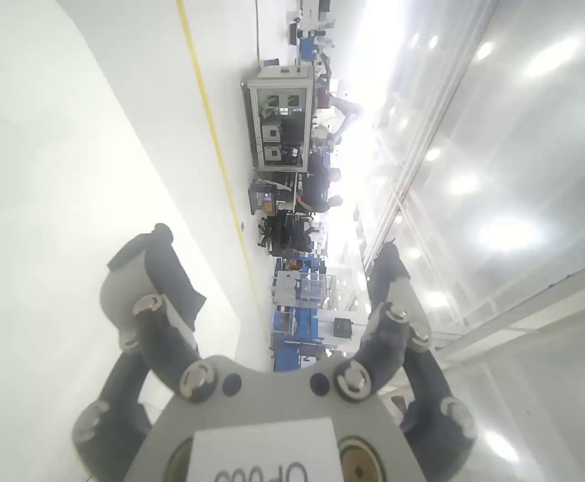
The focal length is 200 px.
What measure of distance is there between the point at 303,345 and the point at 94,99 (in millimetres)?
7076

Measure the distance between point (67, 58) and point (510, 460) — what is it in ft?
18.471

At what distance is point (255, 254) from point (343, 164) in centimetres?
362.5

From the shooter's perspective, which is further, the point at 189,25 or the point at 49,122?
the point at 189,25

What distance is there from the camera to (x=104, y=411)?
0.211ft

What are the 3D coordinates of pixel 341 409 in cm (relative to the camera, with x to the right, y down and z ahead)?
(1.6, 4.5, 5.4)

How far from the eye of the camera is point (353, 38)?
5054mm

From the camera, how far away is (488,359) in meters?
3.521

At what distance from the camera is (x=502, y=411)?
3.172 m

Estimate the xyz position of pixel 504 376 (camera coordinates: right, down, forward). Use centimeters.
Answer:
(354.7, 217.9, 323.7)

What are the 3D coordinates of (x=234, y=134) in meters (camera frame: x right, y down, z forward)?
(-0.591, -1.332, 2.579)

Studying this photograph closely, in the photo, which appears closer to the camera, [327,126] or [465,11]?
[327,126]

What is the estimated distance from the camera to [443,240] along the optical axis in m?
4.415

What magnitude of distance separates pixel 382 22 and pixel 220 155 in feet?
19.665

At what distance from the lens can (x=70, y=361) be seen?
0.764 ft

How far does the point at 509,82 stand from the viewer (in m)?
3.515

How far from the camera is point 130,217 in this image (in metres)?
0.311

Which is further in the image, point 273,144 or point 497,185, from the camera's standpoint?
point 497,185

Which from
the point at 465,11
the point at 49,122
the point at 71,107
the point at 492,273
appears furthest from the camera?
the point at 465,11

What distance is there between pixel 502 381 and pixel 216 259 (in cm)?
482.0

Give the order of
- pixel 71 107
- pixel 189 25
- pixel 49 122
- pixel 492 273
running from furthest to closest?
pixel 492 273, pixel 189 25, pixel 71 107, pixel 49 122

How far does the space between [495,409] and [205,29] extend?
6289mm

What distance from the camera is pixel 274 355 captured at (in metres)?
6.328
